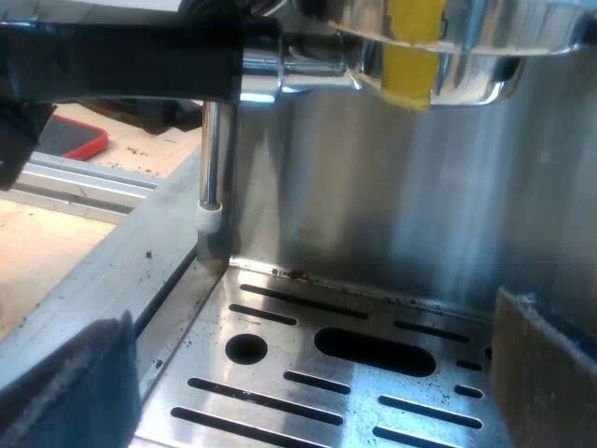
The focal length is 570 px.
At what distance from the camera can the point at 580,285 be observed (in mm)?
270

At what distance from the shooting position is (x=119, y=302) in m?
0.285

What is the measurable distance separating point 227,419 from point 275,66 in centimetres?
13.8

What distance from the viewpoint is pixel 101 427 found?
0.085 metres

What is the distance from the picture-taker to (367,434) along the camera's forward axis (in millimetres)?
226

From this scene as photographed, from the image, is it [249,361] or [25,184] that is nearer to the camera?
[249,361]

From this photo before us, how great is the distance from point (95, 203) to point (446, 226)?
0.875 ft

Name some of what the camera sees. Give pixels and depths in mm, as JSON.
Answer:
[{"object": "slotted drip tray", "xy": [280, 373], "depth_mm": 248}, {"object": "handle", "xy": [140, 61], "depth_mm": 207}, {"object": "steam wand", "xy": [213, 159], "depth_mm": 271}]

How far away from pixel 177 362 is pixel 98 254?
9.8 cm

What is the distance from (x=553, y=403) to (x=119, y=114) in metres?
0.533

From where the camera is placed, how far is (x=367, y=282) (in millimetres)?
296

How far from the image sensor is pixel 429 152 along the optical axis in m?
0.258

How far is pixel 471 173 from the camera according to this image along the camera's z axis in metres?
0.259

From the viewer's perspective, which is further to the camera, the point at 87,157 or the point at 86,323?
the point at 87,157

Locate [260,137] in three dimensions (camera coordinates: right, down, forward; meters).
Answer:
(-0.022, -0.046, 0.271)

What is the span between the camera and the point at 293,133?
0.874ft

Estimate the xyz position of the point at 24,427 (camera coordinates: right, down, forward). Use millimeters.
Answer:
(-32, 22, 66)

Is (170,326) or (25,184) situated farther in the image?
(25,184)
